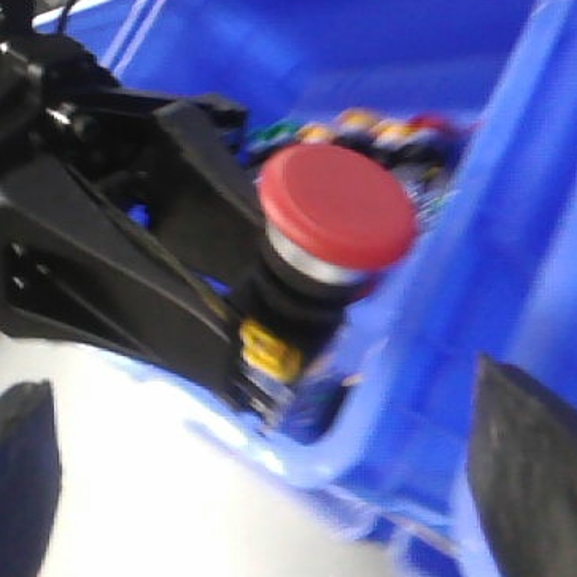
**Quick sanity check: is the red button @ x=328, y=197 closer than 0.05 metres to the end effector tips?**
nope

